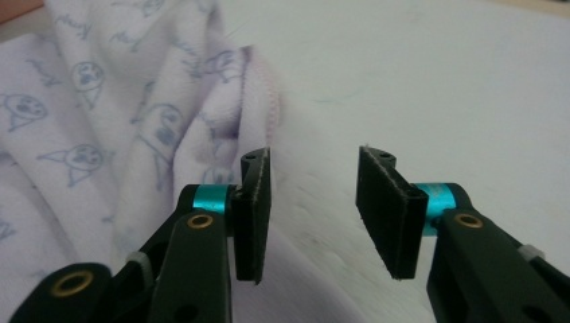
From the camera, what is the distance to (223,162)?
0.537 feet

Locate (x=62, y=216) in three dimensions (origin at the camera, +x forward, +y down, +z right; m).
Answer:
(0.164, 0.030, -0.126)

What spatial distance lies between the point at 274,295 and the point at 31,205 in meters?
0.153

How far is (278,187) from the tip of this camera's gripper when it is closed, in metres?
0.057

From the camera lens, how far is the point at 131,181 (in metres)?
0.143

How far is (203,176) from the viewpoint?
0.155m

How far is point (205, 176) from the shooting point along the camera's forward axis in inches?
6.12

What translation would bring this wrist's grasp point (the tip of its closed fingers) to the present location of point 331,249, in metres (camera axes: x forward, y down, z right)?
(0.033, 0.035, 0.015)

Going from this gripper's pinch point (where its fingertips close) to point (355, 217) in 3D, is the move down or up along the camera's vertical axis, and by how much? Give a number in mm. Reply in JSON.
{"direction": "down", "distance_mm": 21}

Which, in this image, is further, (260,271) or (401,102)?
(401,102)

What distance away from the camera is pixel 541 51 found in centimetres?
22.4

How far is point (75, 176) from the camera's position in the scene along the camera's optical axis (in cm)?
17.1

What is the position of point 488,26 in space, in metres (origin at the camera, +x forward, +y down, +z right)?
(0.248, -0.116, 0.175)

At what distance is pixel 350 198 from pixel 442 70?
0.440 ft

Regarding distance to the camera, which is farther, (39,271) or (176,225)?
(39,271)

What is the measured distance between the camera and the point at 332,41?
24.9 centimetres

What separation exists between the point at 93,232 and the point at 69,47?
0.129m

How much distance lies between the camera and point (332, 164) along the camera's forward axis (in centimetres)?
17.5

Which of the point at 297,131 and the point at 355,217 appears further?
the point at 297,131

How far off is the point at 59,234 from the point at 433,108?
0.240 meters

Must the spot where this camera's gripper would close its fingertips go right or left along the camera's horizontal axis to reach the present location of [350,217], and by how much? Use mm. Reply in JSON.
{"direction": "right", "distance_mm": 26}

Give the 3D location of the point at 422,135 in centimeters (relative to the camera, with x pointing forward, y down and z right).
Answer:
(18.4, -1.7, 8.8)

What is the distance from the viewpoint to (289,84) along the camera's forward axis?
0.220 m

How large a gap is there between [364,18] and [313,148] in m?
0.160

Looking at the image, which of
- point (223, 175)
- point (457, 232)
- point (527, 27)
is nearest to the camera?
point (457, 232)

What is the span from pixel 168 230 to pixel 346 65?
19.7 centimetres

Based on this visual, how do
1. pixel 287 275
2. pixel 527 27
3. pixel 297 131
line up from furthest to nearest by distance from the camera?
pixel 527 27 > pixel 297 131 > pixel 287 275
